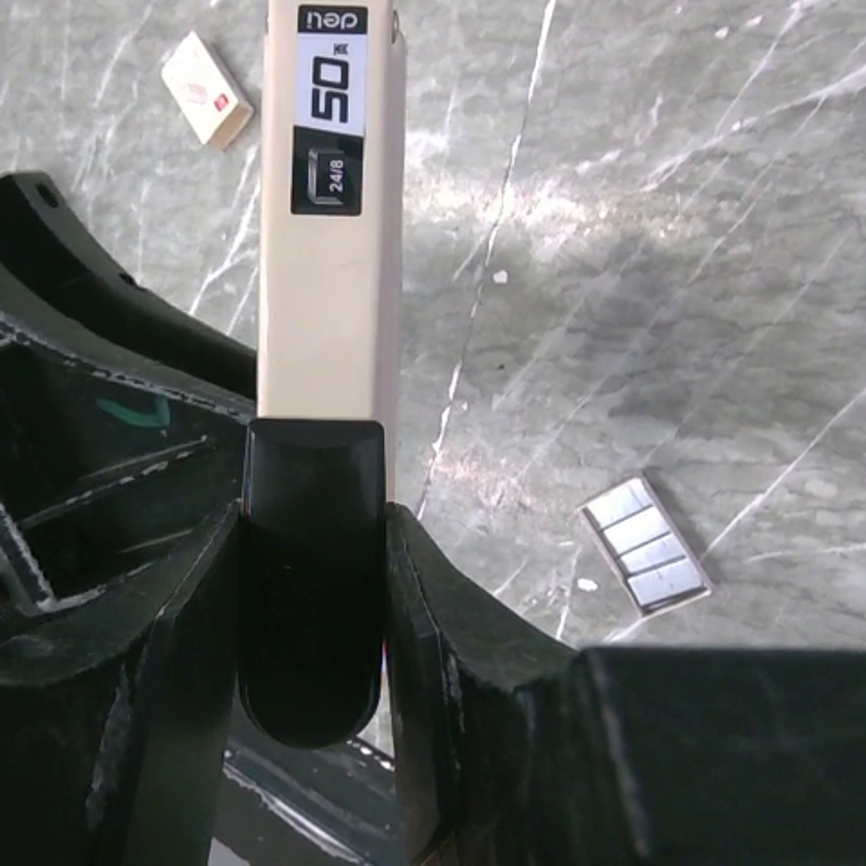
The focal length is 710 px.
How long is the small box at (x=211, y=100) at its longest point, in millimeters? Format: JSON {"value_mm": 59}
